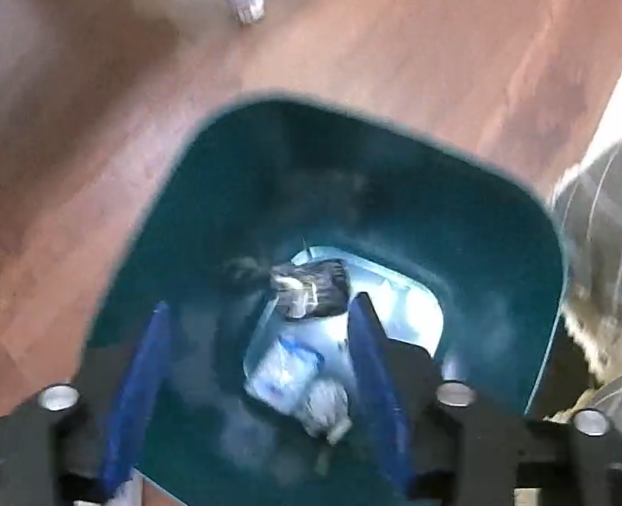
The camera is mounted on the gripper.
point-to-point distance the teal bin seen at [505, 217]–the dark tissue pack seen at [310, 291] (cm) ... 26
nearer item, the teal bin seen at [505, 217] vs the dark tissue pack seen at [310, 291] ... teal bin
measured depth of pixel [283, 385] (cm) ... 48
